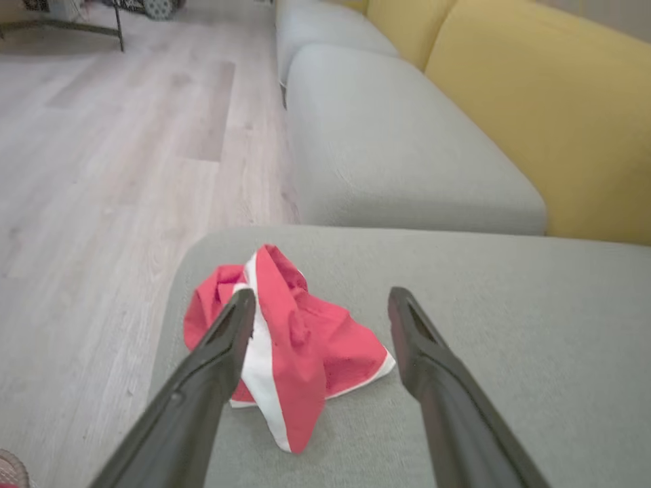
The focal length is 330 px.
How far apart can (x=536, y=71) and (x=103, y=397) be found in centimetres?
130.9

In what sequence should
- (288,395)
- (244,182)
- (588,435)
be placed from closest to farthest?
(288,395), (588,435), (244,182)

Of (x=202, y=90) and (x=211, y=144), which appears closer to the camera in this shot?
(x=211, y=144)

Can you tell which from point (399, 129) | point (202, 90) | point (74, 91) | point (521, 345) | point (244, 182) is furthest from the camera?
point (202, 90)

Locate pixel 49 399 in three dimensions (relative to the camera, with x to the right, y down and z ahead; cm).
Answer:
(-51.5, 29.1, 60.7)

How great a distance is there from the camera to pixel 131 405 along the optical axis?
24.80 inches

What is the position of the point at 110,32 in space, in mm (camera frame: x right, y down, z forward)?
(-1241, -1227, 1894)

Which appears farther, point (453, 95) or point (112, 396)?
point (453, 95)

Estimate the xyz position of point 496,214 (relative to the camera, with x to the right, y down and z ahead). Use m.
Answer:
(0.389, -0.066, 0.779)

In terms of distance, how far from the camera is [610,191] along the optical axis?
0.736m

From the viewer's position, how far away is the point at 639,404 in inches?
16.70

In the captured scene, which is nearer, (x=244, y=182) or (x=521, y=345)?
(x=521, y=345)

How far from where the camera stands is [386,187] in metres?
0.718

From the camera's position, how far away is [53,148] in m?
1.149

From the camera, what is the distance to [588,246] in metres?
0.687

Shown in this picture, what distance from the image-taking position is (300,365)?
27.1cm

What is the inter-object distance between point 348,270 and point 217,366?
0.398 meters

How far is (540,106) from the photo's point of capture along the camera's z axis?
91.9 centimetres

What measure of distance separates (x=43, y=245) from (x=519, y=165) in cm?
129.9

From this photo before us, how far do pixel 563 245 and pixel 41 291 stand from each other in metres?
1.131

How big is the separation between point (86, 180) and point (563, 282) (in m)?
1.294

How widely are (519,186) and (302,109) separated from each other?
680 mm

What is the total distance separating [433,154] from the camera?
2.779ft
